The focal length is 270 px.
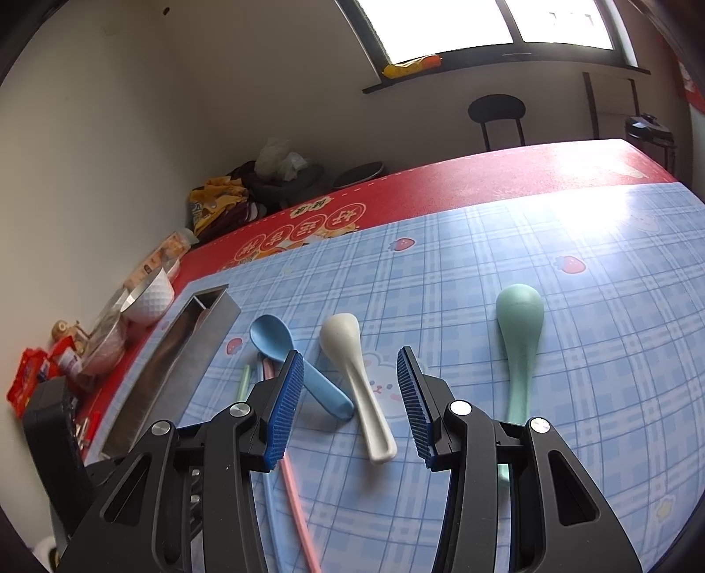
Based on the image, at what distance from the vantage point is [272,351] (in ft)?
0.80

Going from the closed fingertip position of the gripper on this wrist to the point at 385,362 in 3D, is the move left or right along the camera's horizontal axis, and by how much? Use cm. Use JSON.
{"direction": "right", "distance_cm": 2.6}

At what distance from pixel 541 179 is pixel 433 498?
14.79 inches

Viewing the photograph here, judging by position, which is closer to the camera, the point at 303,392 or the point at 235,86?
the point at 303,392

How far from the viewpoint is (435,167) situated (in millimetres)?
427

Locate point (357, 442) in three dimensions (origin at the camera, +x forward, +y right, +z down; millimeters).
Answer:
(153, 6, 94)

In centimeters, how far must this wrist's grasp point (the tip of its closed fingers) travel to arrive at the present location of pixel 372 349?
7.9

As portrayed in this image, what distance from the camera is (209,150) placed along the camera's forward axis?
1.08 m

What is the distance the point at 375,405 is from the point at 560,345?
12.9 centimetres

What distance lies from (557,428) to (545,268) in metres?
0.13

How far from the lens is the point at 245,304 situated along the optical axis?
0.35m

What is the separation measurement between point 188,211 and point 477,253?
1.13 m

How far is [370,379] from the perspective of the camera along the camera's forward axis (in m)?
0.19

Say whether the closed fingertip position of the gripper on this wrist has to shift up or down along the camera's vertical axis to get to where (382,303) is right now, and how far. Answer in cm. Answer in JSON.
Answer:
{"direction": "up", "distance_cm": 2.8}

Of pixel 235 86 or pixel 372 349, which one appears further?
pixel 235 86

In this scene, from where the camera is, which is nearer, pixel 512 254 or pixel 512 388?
pixel 512 388

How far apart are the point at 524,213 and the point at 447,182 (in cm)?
15.6

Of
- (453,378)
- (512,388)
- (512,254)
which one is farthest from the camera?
(512,254)

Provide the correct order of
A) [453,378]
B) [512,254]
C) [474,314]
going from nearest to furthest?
[453,378]
[474,314]
[512,254]

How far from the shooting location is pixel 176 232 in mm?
777

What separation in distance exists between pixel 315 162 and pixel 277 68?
515 millimetres

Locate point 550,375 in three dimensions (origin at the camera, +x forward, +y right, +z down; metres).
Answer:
(0.125, 0.122, 0.050)

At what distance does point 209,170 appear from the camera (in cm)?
107.9

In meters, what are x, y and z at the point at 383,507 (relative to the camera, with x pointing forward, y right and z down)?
(0.115, 0.020, 0.118)

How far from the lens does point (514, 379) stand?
0.13 metres

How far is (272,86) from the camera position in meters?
0.95

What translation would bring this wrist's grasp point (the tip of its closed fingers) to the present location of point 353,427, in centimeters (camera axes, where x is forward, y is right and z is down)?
(3.3, 0.3, 5.1)
